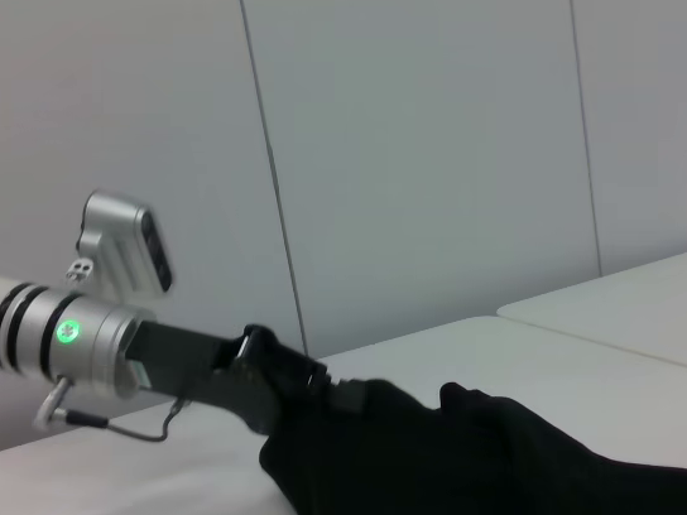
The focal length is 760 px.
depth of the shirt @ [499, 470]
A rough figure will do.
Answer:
I'd estimate 42 cm.
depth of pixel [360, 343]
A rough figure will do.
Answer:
I'd estimate 89 cm.
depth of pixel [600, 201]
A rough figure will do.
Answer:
I'd estimate 99 cm.
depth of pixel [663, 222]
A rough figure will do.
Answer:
I'd estimate 102 cm.
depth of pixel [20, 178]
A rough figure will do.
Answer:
I'd estimate 75 cm.
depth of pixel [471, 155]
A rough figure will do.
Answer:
I'd estimate 91 cm.
